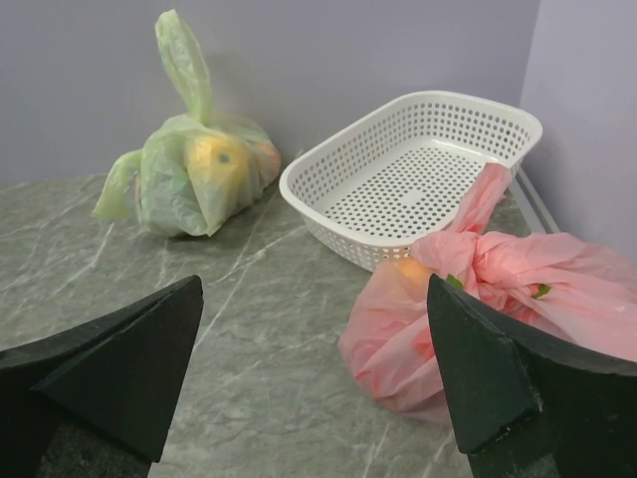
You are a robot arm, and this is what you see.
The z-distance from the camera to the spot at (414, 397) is 0.31 m.
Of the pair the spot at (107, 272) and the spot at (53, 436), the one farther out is the spot at (107, 272).
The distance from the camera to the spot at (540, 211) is 0.55 m.
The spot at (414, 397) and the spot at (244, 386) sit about 0.19 m from each other.
